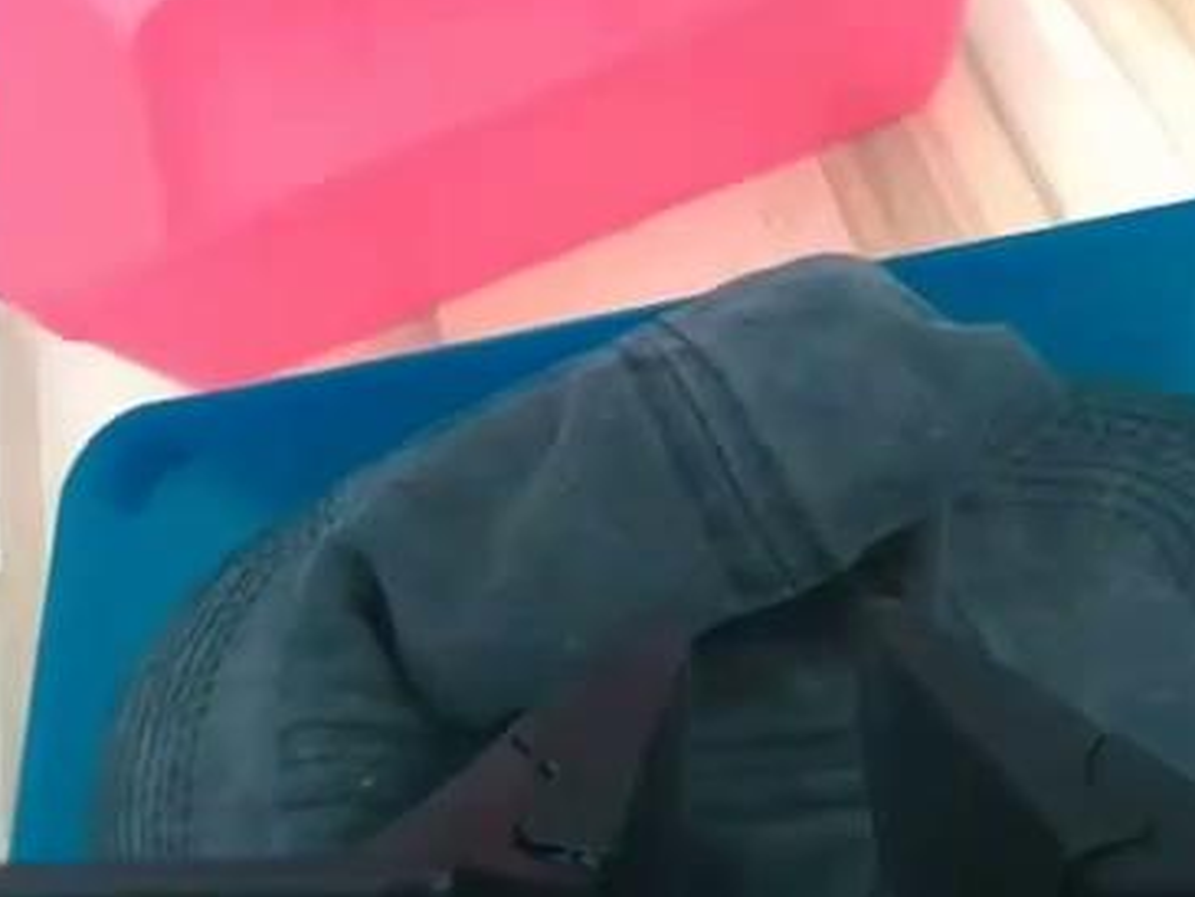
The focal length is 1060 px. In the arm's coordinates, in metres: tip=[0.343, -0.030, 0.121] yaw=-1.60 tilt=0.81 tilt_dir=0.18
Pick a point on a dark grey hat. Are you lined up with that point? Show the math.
Dark grey hat: at (761, 525)
Going straight down, the gripper lands at: (821, 722)
Offset right in the image ≈ -0.005 m
Offset up in the image ≈ 0.021 m
Image right, in the arm's axes = (cos(yaw), sin(yaw)) = (cos(-1.60), sin(-1.60)) = (-0.029, -1.000)
Image up, in the arm's axes = (-sin(yaw), cos(yaw)) = (1.000, -0.029)
Move = offset right × image right + offset up × image up = -0.005 × (-0.029, -1.000) + 0.021 × (1.000, -0.029) = (0.021, 0.004) m
Goal = tip + move = (0.343, -0.030) + (0.021, 0.004) = (0.364, -0.026) m
Length of the move = √(0.021² + 0.004²) = 0.021 m
Lined up (within 0.02 m)? 0.021 ≥ 0.02, so no
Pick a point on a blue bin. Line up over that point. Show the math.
Blue bin: at (1180, 279)
Going straight down, the gripper lands at: (821, 722)
Offset right in the image ≈ 0.069 m
Offset up in the image ≈ 0.088 m
Image right, in the arm's axes = (cos(yaw), sin(yaw)) = (cos(-1.60), sin(-1.60)) = (-0.029, -1.000)
Image up, in the arm's axes = (-sin(yaw), cos(yaw)) = (1.000, -0.029)
Move = offset right × image right + offset up × image up = 0.069 × (-0.029, -1.000) + 0.088 × (1.000, -0.029) = (0.086, -0.072) m
Goal = tip + move = (0.343, -0.030) + (0.086, -0.072) = (0.429, -0.102) m
Length of the move = √(0.086² + (-0.072)²) = 0.112 m
Lined up before moving (within 0.02 m)? 0.112 ≥ 0.02, so no
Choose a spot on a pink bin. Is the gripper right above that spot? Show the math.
Pink bin: at (430, 50)
Going straight down, the gripper lands at: (821, 722)
Offset right in the image ≈ -0.121 m
Offset up in the image ≈ 0.232 m
Image right, in the arm's axes = (cos(yaw), sin(yaw)) = (cos(-1.60), sin(-1.60)) = (-0.029, -1.000)
Image up, in the arm's axes = (-sin(yaw), cos(yaw)) = (1.000, -0.029)
Move = offset right × image right + offset up × image up = -0.121 × (-0.029, -1.000) + 0.232 × (1.000, -0.029) = (0.236, 0.114) m
Goal = tip + move = (0.343, -0.030) + (0.236, 0.114) = (0.579, 0.084) m
Length of the move = √(0.236² + 0.114²) = 0.262 m
Lined up (within 0.02 m)? 0.262 ≥ 0.02, so no
